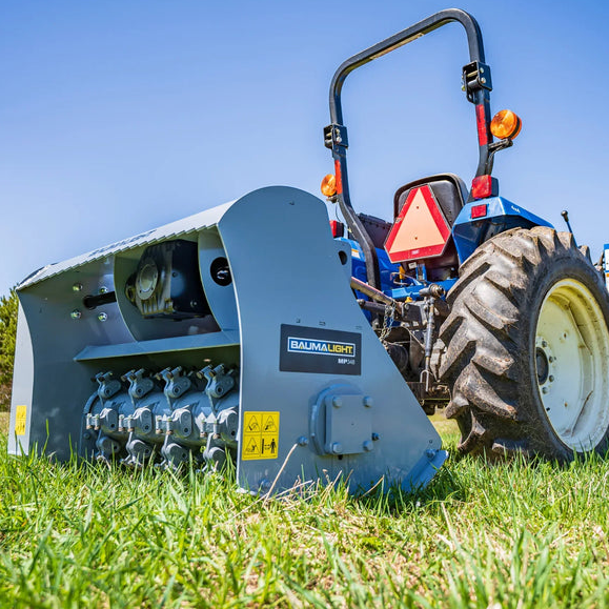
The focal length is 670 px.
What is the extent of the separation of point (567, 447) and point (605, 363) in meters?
0.90

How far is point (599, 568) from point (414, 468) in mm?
1267

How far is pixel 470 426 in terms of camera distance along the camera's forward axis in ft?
10.2

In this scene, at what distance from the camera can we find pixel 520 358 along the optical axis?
303 cm

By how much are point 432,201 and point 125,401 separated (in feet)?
7.35

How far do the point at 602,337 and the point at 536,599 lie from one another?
2898 mm

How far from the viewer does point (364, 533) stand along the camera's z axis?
84.0 inches

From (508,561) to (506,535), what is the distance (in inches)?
11.9

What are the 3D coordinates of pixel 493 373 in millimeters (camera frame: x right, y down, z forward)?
(847, 311, 2994)

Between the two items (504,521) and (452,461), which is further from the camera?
(452,461)

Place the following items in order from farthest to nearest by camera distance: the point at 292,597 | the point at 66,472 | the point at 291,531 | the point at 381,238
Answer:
1. the point at 381,238
2. the point at 66,472
3. the point at 291,531
4. the point at 292,597

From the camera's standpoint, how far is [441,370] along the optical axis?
3.17m

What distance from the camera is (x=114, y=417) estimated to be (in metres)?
3.29

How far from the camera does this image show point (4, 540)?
2.09 m

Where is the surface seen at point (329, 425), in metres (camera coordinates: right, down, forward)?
(0.09, 0.45, 2.52)

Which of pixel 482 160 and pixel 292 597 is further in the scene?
pixel 482 160

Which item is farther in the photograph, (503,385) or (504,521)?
(503,385)

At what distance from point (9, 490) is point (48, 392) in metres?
1.02

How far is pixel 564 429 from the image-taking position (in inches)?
151

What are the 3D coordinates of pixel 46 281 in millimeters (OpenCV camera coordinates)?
(-1344, -121, 3517)

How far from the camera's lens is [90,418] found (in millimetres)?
3452

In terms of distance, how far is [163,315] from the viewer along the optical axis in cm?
311

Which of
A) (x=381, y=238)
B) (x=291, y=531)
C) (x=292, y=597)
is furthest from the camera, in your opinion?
(x=381, y=238)
